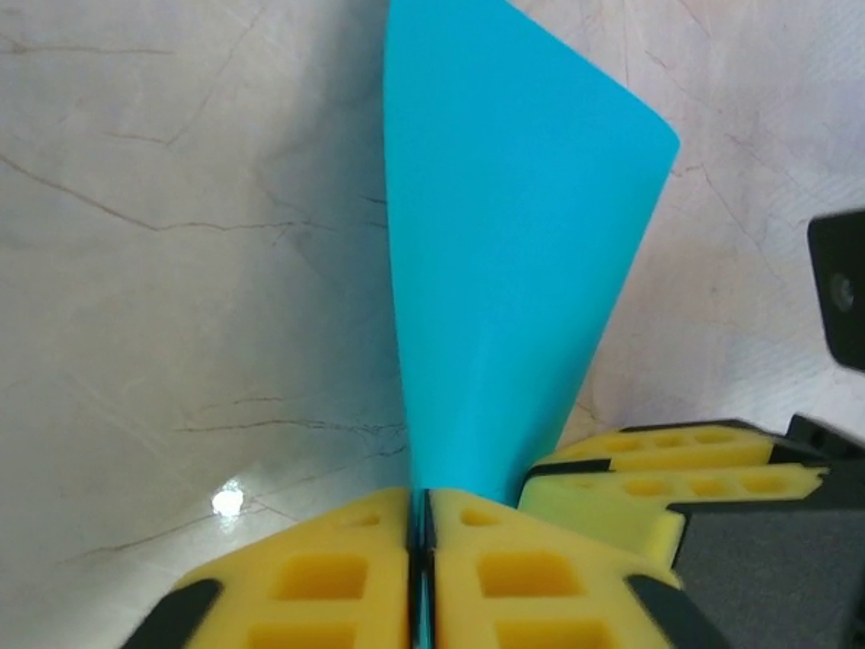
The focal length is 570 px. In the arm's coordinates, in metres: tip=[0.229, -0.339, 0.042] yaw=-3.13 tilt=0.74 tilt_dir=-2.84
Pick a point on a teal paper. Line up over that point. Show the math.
Teal paper: at (529, 165)
Spot straight below the gripper: (339, 460)
Offset right in the picture ≈ 0.045 m
Offset up in the picture ≈ 0.053 m
Picture right, in the arm's axes = (cos(yaw), sin(yaw)) = (cos(-3.13), sin(-3.13)) = (-1.000, -0.012)
Picture up, in the arm's axes = (-sin(yaw), cos(yaw)) = (0.012, -1.000)
Move = offset right × picture right + offset up × picture up = 0.045 × (-1.000, -0.012) + 0.053 × (0.012, -1.000) = (-0.044, -0.054) m
New position = tip + move = (0.229, -0.339) + (-0.044, -0.054) = (0.185, -0.393) m
Distance to move = √((-0.044)² + (-0.054)²) = 0.070 m
Lined up to begin with (within 0.02 m)? 0.070 ≥ 0.02, so no
